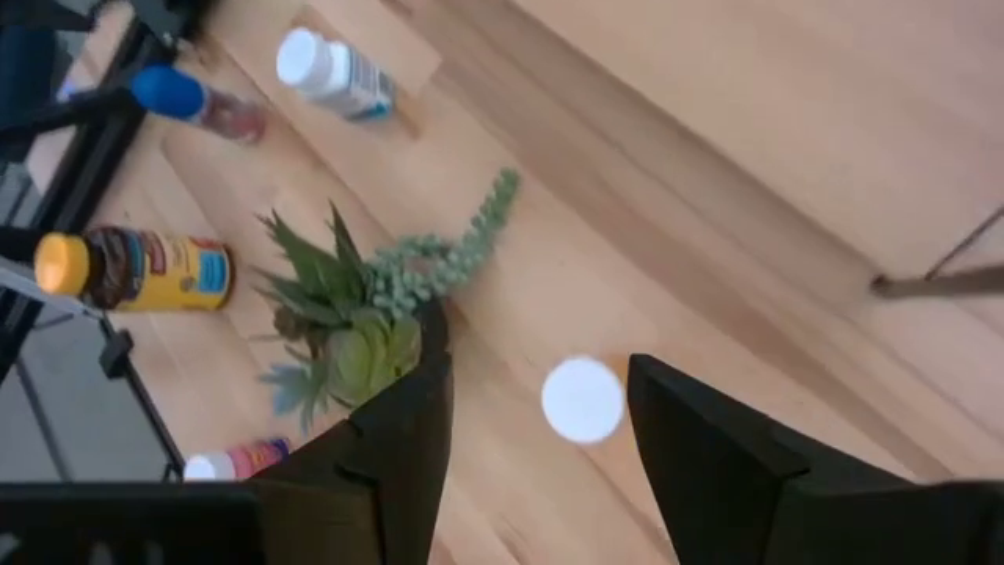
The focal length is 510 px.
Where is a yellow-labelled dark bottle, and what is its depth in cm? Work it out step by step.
Position in the image: (127, 269)
Opposite edges: (134, 231), (134, 309)
Apparent size = 309 - 231 = 78 px
Physical size ≈ 6.6 cm
Distance from the camera = focal length * physical size / apparent size = 510 * 6.6 / 78 = 43.2 cm
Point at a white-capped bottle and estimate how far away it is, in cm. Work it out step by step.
Position in the image: (322, 68)
Opposite edges: (279, 48), (391, 104)
Apparent size = sqrt((391 - 279)^2 + (104 - 48)^2) = 125 px
Physical size ≈ 8.9 cm
Distance from the camera = focal length * physical size / apparent size = 510 * 8.9 / 125 = 36.3 cm
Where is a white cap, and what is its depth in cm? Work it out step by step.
Position in the image: (584, 391)
Opposite edges: (553, 370), (614, 431)
Apparent size = sqrt((614 - 553)^2 + (431 - 370)^2) = 86 px
Physical size ≈ 4.5 cm
Distance from the camera = focal length * physical size / apparent size = 510 * 4.5 / 86 = 26.7 cm
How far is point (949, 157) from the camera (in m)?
0.226
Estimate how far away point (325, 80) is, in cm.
36.7
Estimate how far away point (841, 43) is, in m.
0.246
